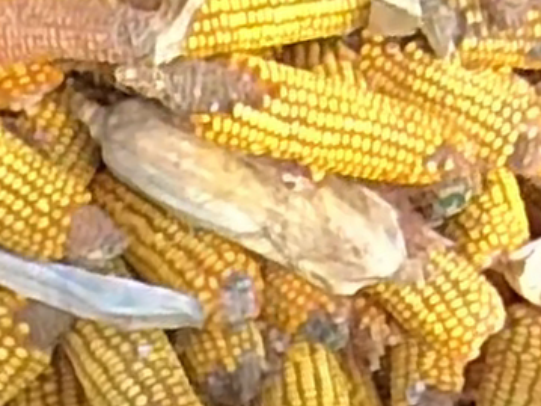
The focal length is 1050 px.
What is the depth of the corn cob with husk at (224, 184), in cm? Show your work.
Edges: (81, 109), (404, 265)
Actual size ≈ 20.2 cm
Size in the image = sqrt((404 - 81)^2 + (265 - 109)^2) = 359 px
Depth = focal length * actual size / size in the image = 1050 * 20.2 / 359 = 59.1 cm
